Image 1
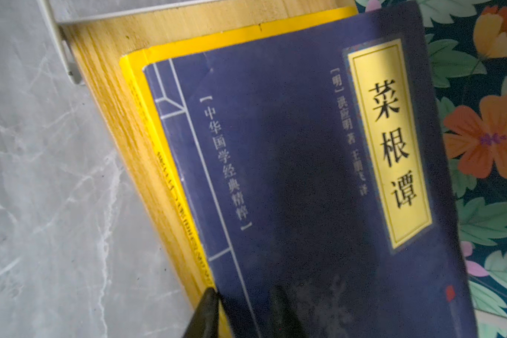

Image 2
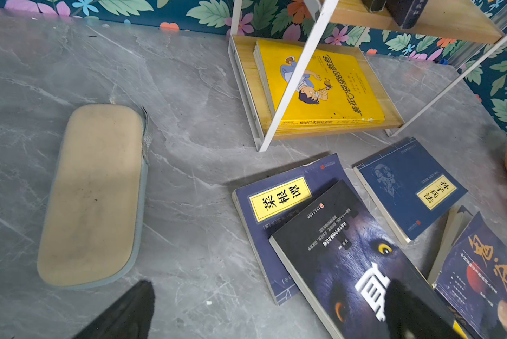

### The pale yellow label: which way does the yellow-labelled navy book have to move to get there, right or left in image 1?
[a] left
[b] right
b

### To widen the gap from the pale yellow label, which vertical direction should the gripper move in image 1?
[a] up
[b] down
b

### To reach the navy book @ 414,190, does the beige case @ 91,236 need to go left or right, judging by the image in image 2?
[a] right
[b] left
a

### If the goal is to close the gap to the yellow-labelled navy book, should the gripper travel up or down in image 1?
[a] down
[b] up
b

